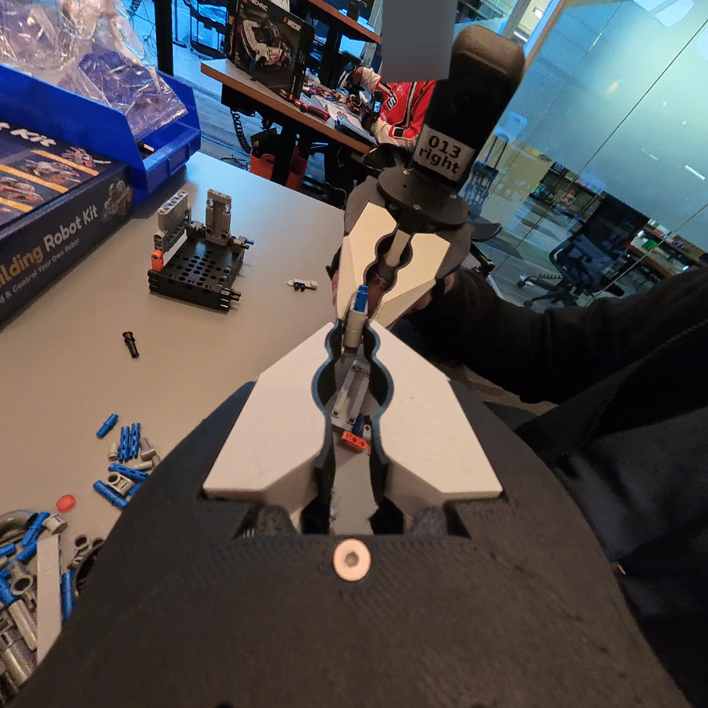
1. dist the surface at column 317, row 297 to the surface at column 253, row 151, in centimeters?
196.9cm.
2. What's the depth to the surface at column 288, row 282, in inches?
15.2in.
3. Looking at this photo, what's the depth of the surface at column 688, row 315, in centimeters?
26.4cm.
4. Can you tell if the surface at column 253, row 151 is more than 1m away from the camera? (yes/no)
Yes.
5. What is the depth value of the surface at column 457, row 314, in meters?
0.330m.
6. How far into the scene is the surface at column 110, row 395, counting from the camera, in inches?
8.6in.
